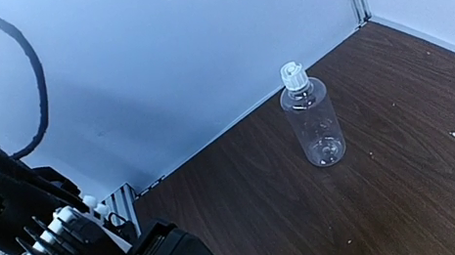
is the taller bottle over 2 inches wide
Yes.
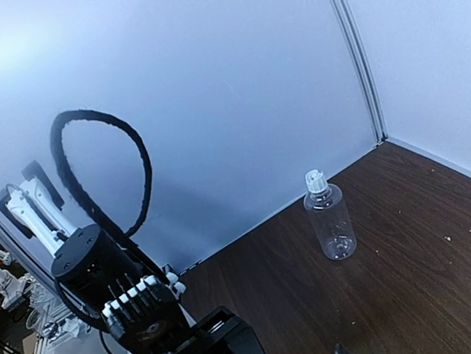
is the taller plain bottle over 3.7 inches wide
No.
